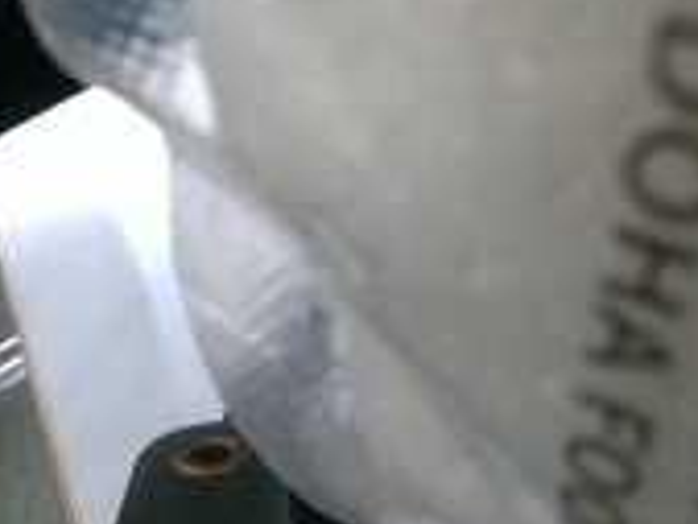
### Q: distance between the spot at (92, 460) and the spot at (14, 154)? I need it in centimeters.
15.7

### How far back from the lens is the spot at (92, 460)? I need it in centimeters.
26.5

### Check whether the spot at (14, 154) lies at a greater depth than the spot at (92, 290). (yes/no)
yes

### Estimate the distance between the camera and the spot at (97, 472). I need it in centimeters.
26.2

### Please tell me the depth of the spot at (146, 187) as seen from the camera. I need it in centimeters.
33.3

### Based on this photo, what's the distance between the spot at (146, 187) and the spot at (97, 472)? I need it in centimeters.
11.2

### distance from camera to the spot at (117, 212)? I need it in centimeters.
32.9

